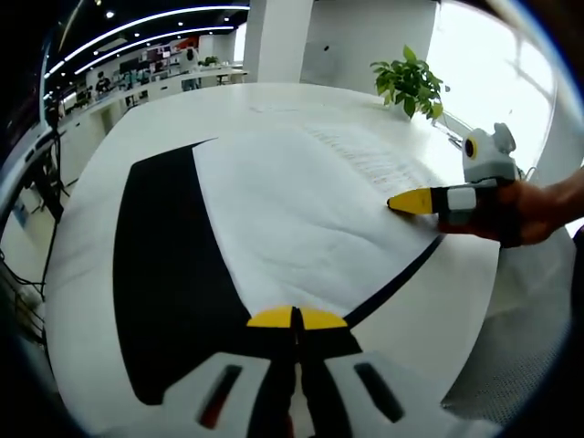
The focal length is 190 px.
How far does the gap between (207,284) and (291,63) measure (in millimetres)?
3128

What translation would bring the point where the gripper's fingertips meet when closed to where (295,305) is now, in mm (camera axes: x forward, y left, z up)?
(7, 3, 0)

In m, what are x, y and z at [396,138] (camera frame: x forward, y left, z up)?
(0.427, -0.273, 0.216)

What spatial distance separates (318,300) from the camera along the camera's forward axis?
126 mm

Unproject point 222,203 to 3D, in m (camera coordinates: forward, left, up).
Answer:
(0.182, 0.071, 0.016)

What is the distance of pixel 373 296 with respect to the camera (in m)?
0.13

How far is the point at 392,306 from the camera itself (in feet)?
0.42

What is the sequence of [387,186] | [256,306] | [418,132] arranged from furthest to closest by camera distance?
1. [418,132]
2. [387,186]
3. [256,306]

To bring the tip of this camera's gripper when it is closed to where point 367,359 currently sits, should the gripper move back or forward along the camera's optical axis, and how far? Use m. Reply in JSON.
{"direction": "back", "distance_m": 0.060}

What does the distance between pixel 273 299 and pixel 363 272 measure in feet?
0.24

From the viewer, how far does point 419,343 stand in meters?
0.10

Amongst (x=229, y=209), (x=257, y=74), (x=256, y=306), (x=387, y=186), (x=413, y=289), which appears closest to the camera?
(x=256, y=306)

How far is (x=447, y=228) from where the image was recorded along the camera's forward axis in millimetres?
173

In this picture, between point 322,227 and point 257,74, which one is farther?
point 257,74

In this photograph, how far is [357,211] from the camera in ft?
0.62

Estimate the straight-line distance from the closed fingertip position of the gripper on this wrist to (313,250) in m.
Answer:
0.05

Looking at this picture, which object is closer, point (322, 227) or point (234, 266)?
point (234, 266)

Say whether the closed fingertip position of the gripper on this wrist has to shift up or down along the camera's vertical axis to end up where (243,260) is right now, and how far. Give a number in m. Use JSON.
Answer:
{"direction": "up", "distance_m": 0.027}

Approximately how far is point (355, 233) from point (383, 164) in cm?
16.6

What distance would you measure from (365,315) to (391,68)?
3.340ft

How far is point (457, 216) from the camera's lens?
15.1 centimetres

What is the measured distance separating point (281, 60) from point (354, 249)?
9.832ft

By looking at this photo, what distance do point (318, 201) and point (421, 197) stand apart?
109mm

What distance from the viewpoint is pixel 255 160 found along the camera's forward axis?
241 millimetres

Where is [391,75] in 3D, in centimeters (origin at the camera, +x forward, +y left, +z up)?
(60.7, -44.2, 65.6)

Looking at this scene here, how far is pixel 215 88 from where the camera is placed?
691mm

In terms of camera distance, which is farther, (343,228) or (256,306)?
(343,228)
